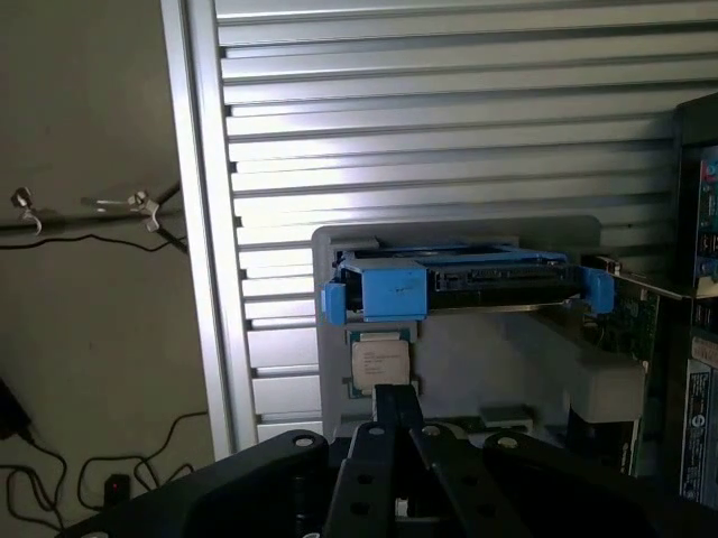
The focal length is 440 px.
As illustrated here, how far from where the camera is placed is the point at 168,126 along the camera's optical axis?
109.8 cm

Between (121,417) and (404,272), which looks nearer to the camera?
(404,272)

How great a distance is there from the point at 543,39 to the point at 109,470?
143.8cm

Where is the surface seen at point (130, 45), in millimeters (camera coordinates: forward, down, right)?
(1071, -562, -559)

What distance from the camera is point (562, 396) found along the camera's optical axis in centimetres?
34.3

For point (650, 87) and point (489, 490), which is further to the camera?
point (650, 87)

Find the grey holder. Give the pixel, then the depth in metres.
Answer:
(505,359), 0.339 metres

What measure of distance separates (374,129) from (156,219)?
2.001 ft

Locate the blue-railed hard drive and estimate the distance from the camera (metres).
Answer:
(449, 286), 0.181 metres

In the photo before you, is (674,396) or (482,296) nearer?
(482,296)

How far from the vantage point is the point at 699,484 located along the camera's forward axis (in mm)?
349

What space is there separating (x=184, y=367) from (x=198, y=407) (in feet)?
0.392

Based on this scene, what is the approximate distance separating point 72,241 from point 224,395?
1.023 metres

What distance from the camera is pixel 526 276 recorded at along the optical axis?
181 mm

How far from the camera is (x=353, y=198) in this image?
1.065 ft

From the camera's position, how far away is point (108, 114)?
1.095 meters

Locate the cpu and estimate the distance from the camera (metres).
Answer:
[378,361], 0.323 metres

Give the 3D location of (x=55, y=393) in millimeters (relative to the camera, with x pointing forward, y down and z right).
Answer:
(1199, 330, -832)

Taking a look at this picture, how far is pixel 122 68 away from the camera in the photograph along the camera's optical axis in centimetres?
107.9

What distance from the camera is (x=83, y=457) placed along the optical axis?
4.031ft
